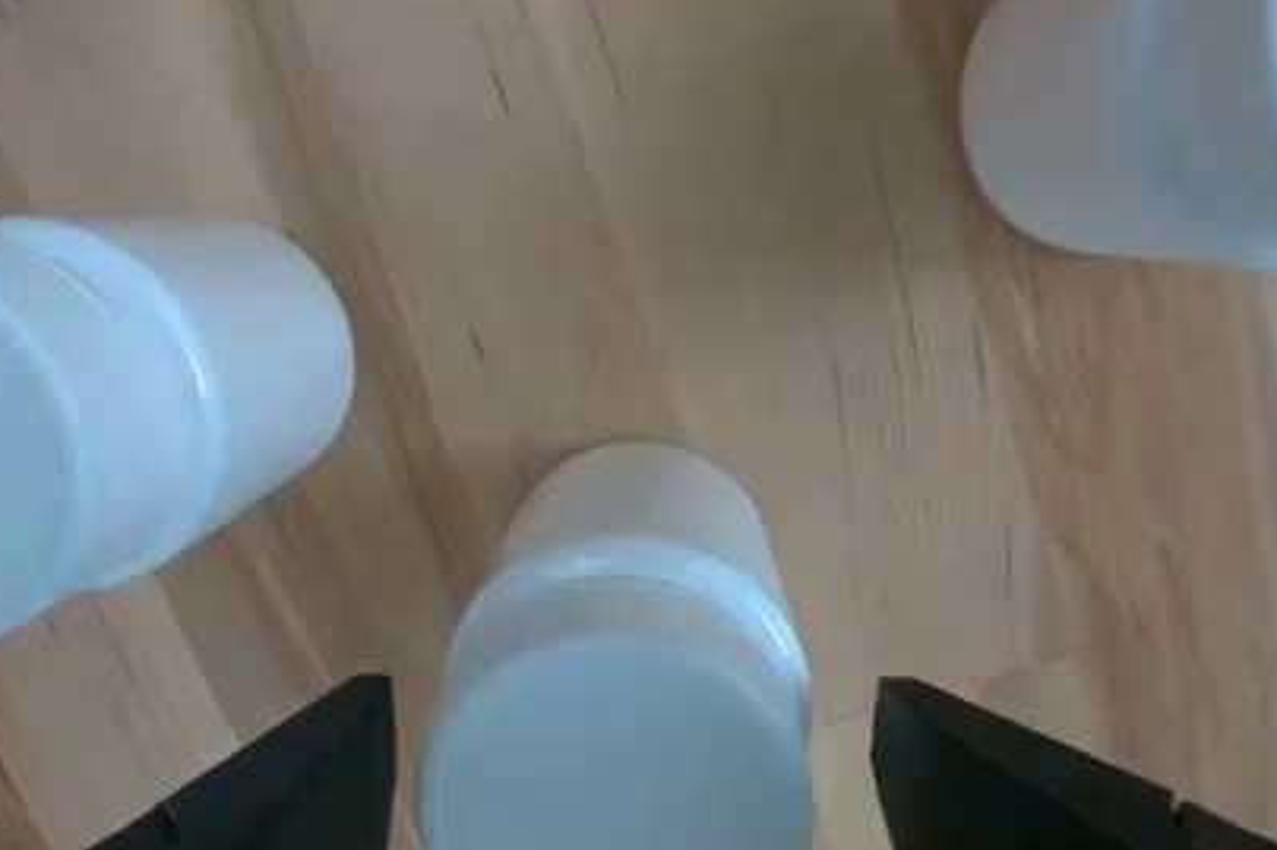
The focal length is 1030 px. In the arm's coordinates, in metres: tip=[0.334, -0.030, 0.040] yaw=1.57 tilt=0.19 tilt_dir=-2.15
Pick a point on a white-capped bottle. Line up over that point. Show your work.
White-capped bottle: at (624, 712)
Where the gripper would land: (653, 711)
Error right in the image ≈ -0.001 m
Error up in the image ≈ 0.010 m
Image right, in the arm's axes = (cos(yaw), sin(yaw)) = (cos(1.57), sin(1.57)) = (0.001, 1.000)
Image up, in the arm's axes = (-sin(yaw), cos(yaw)) = (-1.000, 0.001)
Move = error right × image right + error up × image up = -0.001 × (0.001, 1.000) + 0.010 × (-1.000, 0.001) = (-0.010, -0.001) m
Target = tip + move = (0.334, -0.030) + (-0.010, -0.001) = (0.324, -0.031) m
Length of the move = √((-0.010)² + (-0.001)²) = 0.010 m
Lined up already (within 0.02 m)? 0.010 < 0.02, so yes
